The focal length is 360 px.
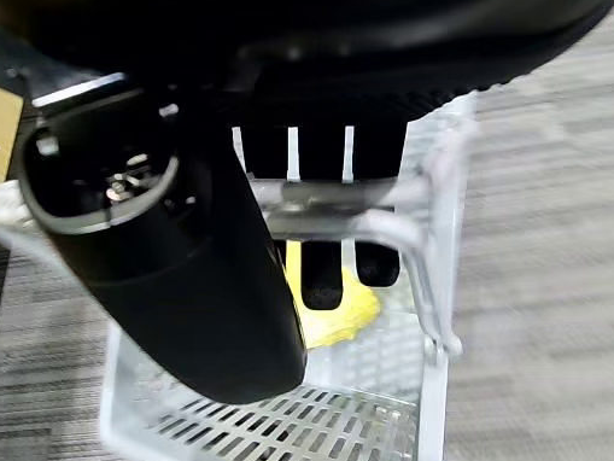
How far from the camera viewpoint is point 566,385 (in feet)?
1.734

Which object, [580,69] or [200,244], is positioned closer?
[200,244]

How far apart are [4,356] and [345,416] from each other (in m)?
0.669

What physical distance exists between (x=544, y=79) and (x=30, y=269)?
3.664 ft

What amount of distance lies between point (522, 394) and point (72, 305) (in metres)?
0.772

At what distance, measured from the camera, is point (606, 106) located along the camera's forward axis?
726 millimetres

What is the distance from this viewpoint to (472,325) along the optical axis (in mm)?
577

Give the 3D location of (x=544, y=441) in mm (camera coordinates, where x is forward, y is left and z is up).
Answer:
(502, -324, -288)

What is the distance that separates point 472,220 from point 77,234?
685 mm

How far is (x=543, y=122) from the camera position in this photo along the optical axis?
0.728m

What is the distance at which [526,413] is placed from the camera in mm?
519

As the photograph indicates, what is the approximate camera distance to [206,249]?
0.196 feet

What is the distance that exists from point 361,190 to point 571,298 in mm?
631

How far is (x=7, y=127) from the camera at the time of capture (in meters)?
0.728

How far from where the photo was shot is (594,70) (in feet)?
2.521

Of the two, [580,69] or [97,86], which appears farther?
[580,69]

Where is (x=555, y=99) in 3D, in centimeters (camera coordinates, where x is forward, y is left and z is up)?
(74.7, -49.0, 25.8)

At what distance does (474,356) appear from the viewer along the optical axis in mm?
557

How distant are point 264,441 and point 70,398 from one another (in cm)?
49.6

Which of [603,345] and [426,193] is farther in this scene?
[603,345]

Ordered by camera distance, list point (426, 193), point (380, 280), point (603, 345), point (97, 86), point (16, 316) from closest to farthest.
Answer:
point (97, 86), point (426, 193), point (380, 280), point (603, 345), point (16, 316)

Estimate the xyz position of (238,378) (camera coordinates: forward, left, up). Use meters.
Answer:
(0.087, 0.017, -0.036)

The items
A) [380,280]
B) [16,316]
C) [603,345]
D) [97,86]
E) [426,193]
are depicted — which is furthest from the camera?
[16,316]
